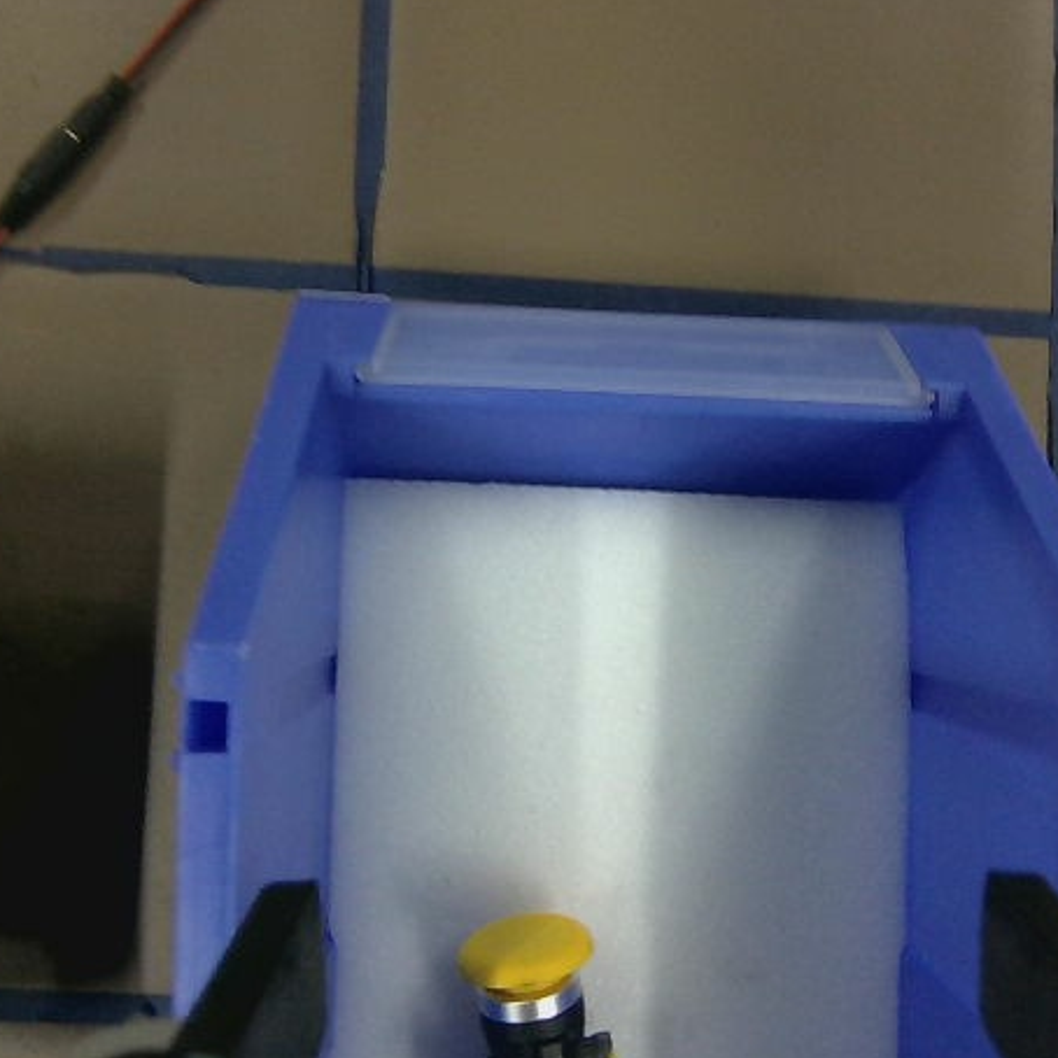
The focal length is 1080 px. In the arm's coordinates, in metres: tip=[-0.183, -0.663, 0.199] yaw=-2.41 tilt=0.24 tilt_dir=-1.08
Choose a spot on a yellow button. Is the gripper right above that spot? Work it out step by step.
Yellow button: at (523, 956)
Where the gripper would land: (577, 772)
Gap right in the image: about -0.017 m
Gap up in the image: about -0.048 m
Image right, in the arm's axes = (cos(yaw), sin(yaw)) = (cos(-2.41), sin(-2.41)) = (-0.744, -0.668)
Image up, in the arm's axes = (-sin(yaw), cos(yaw)) = (0.668, -0.744)
Move = gap right * image right + gap up * image up = -0.017 * (-0.744, -0.668) + (-0.048) * (0.668, -0.744) = (-0.019, 0.047) m
Goal = tip + move = (-0.183, -0.663) + (-0.019, 0.047) = (-0.202, -0.616) m
Distance to move = sqrt((-0.019)^2 + 0.047^2) = 0.051 m
Lined up (within 0.02 m)? 0.051 >= 0.02, so no
